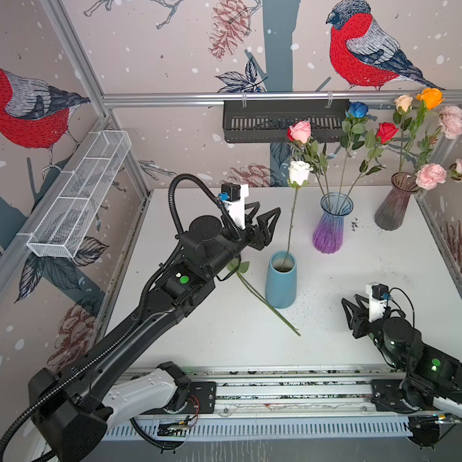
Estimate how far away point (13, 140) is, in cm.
65.9
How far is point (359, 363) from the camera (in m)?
0.802
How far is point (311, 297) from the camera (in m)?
0.933
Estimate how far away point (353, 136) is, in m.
0.869
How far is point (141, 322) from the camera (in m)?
0.455
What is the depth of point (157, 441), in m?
0.686
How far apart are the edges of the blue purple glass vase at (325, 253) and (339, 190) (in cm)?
24.1
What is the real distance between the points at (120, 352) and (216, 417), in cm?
43.3
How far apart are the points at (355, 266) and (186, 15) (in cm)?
93.3
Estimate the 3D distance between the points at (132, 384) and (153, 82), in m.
0.860
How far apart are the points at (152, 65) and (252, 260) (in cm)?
71.4
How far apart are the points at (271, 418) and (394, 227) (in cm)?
74.7
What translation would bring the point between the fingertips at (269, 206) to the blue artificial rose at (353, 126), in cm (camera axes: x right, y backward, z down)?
24.9, -18.5, -24.0
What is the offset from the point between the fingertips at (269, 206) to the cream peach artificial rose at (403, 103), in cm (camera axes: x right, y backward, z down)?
42.0, -23.4, -32.7
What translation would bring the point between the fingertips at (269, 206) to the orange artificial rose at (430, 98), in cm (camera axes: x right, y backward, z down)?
49.5, -21.9, -33.7
